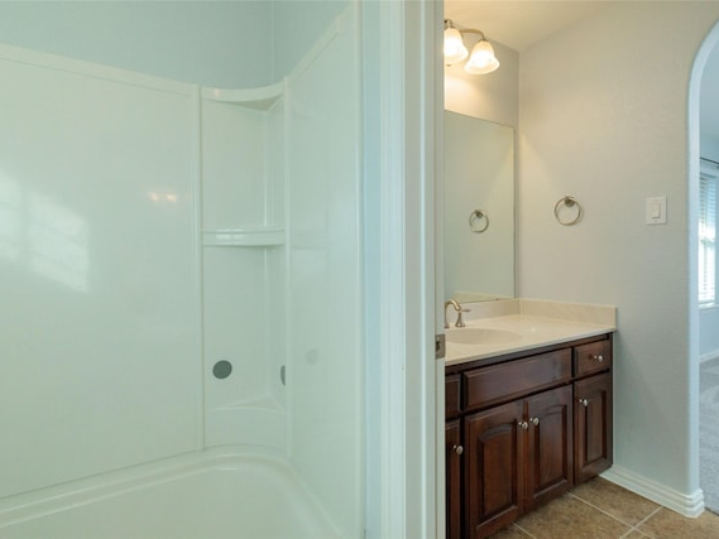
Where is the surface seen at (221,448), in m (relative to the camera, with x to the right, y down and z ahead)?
(-0.62, 0.80, 1.57)

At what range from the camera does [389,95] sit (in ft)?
2.72

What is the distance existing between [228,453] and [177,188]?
1.18 m

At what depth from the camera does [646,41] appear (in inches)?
65.7

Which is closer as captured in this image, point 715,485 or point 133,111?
point 133,111

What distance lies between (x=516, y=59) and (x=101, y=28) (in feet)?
7.12

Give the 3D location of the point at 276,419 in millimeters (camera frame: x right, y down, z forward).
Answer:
(-374, 672, 1575)

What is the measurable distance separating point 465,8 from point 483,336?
5.46 feet

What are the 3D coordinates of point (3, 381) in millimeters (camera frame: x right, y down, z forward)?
(-1276, 403, 1255)

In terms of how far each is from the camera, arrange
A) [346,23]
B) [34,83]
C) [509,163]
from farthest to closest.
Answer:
1. [509,163]
2. [34,83]
3. [346,23]

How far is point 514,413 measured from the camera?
140 cm

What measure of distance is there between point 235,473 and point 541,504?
1311 mm

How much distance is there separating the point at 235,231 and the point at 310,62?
77 centimetres

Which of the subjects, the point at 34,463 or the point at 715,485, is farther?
the point at 715,485

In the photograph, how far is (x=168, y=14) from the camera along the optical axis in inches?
58.9

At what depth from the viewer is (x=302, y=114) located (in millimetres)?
1311

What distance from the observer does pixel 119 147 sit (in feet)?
4.61

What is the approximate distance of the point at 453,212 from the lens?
2007mm

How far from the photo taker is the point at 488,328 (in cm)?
180

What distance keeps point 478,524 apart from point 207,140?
1.91m

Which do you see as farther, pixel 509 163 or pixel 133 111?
pixel 509 163

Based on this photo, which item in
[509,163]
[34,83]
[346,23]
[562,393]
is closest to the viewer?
[346,23]

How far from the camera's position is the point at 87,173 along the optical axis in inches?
53.4
